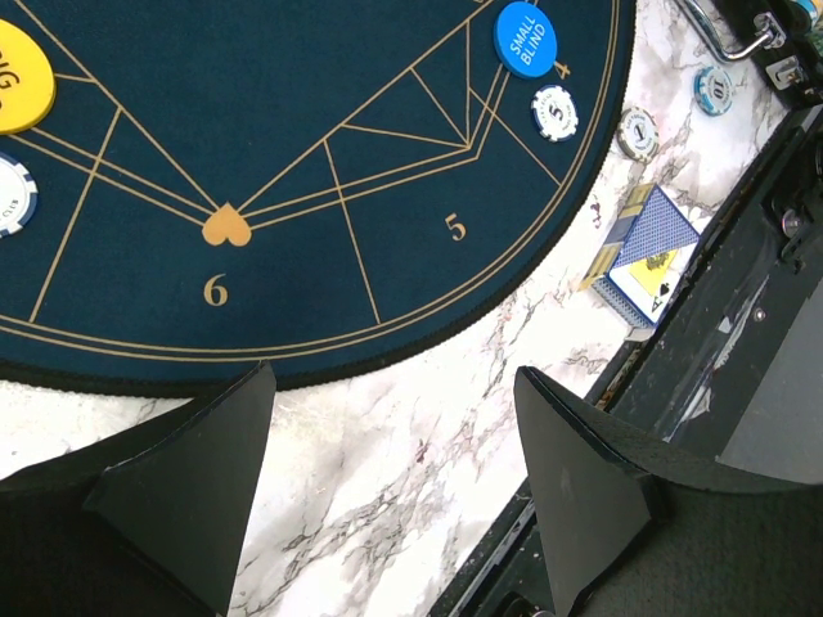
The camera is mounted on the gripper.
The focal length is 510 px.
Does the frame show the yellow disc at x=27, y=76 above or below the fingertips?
The yellow disc at x=27, y=76 appears above the fingertips in the frame.
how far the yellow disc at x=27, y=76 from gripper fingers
Estimated at 21.9 cm.
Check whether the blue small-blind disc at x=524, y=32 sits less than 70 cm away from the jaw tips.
Yes.
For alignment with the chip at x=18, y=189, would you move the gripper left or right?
From what I can see, left.
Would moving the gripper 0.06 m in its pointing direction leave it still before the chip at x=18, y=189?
Yes.
